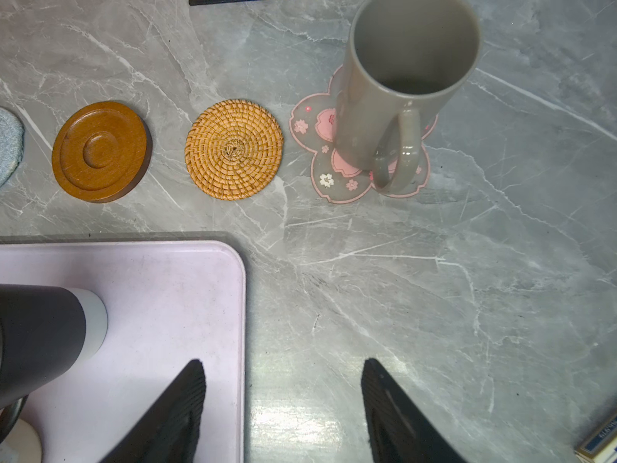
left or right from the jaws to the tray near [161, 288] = Left
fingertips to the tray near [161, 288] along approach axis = 15 cm
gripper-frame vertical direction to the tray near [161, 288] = Down
